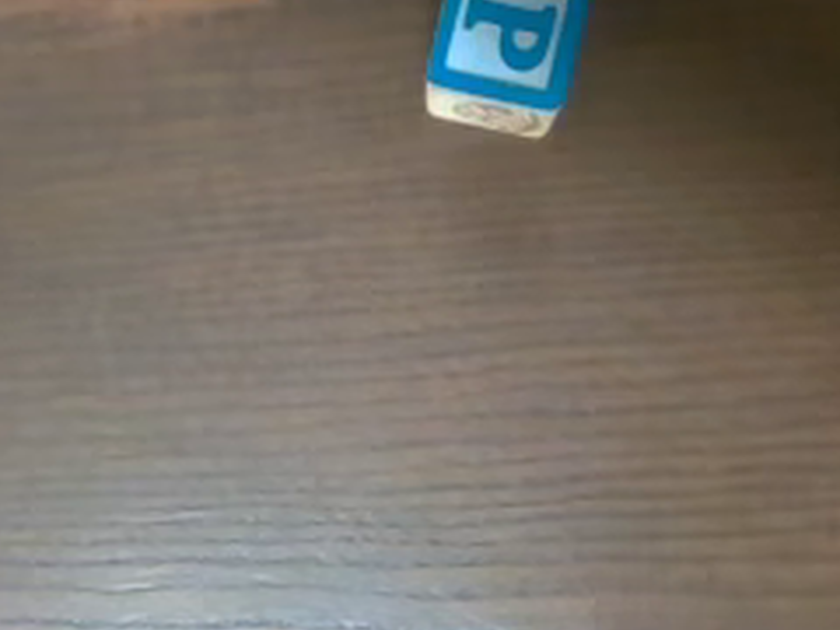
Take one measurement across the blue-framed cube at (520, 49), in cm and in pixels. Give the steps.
Actual size ≈ 3.1 cm
Edges: (437, 29), (576, 64)
Apparent size = √((576 − 437)² + (64 − 29)²) = 143 px
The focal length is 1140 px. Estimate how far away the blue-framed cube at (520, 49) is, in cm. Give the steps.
Distance from the camera = focal length × actual size / apparent size = 1140 × 3.1 / 143 = 24.7 cm
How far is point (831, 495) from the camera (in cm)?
27.1
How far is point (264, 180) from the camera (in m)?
0.280
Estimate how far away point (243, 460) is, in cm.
27.9
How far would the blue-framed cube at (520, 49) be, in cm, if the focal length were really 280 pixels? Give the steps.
Distance from the camera = focal length × actual size / apparent size = 280 × 3.1 / 143 = 6.1 cm
